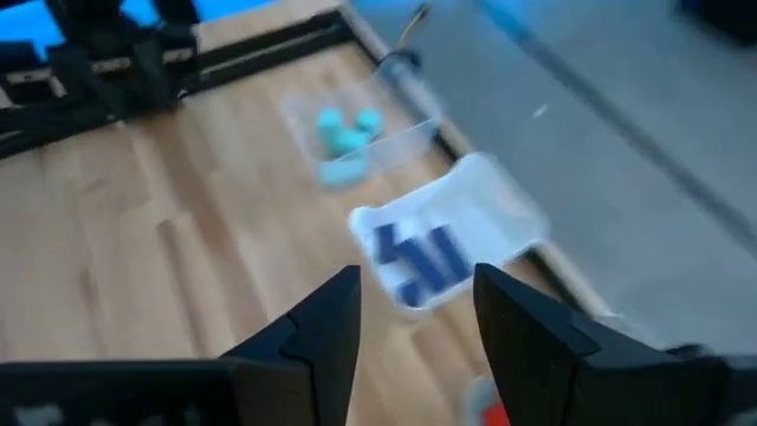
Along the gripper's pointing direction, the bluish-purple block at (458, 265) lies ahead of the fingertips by 32.8 centimetres.
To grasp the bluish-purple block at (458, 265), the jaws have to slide right.
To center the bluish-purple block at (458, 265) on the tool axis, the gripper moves 7.8 centimetres right and 17.1 centimetres down.
